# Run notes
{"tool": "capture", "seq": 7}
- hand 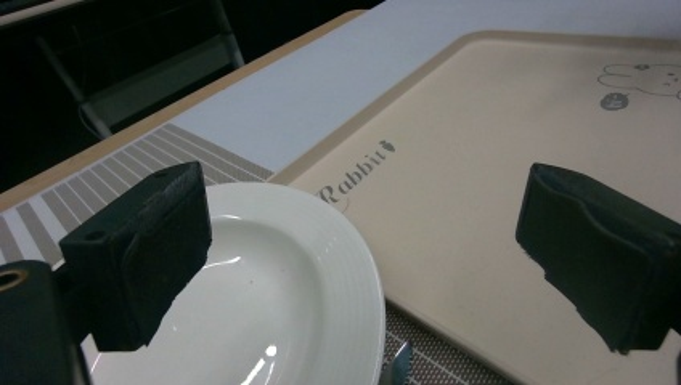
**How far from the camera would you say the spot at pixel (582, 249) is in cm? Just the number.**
7.2

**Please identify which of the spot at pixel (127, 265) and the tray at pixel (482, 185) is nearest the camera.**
spot at pixel (127, 265)

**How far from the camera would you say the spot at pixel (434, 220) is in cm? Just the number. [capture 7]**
22.6

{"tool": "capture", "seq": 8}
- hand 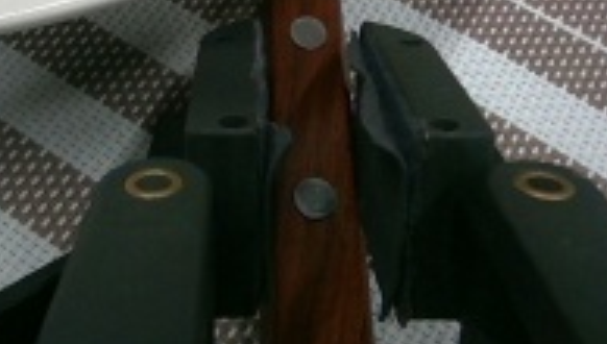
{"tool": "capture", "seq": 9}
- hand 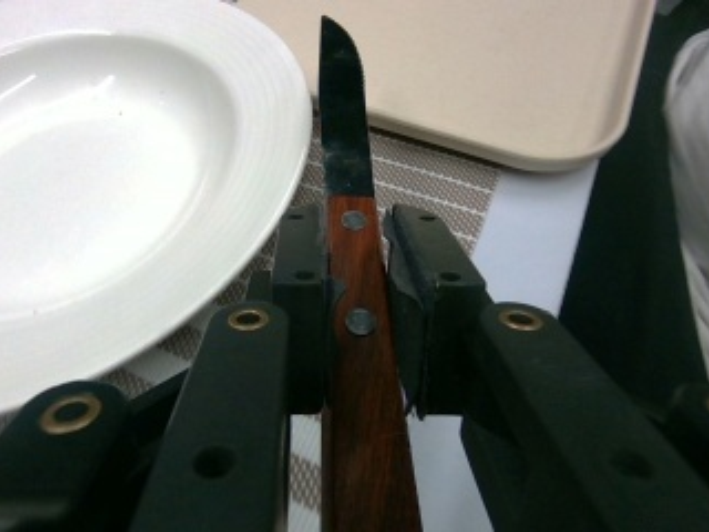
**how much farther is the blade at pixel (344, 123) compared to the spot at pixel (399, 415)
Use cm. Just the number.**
5.4

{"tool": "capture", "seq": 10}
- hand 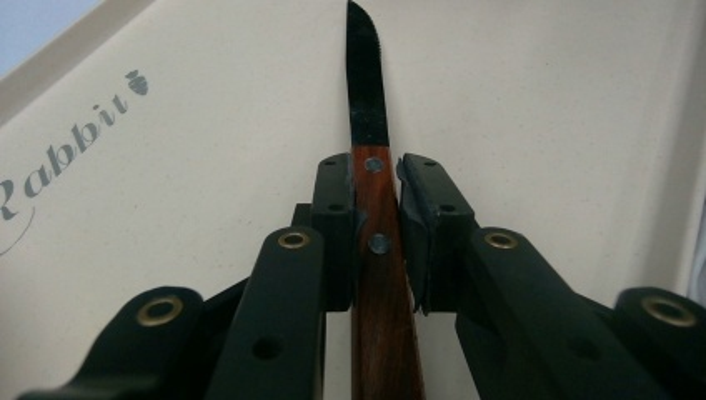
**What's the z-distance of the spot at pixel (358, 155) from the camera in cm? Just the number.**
10.9

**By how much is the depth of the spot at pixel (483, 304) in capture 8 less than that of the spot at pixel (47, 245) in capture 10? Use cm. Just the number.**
5.2

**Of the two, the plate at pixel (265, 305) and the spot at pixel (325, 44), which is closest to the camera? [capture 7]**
plate at pixel (265, 305)

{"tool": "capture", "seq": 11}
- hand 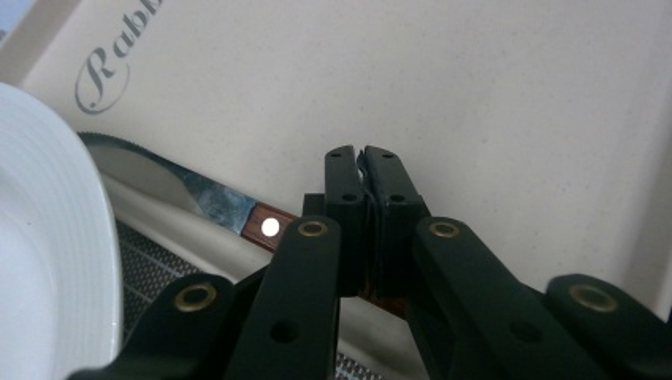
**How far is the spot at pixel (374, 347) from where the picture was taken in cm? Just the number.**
9.4

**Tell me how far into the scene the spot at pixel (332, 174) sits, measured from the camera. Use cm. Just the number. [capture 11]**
9.1

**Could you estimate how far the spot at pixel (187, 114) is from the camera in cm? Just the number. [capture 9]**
20.4

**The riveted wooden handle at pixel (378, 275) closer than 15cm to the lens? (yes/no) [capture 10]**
Yes.

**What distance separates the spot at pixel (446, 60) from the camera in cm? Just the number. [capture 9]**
23.6

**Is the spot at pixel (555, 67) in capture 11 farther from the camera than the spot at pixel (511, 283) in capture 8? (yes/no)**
Yes.

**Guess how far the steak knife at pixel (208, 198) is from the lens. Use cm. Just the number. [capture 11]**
12.2

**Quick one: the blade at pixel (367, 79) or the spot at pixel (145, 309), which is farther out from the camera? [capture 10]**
blade at pixel (367, 79)

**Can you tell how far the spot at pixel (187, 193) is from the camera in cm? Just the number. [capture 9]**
18.4

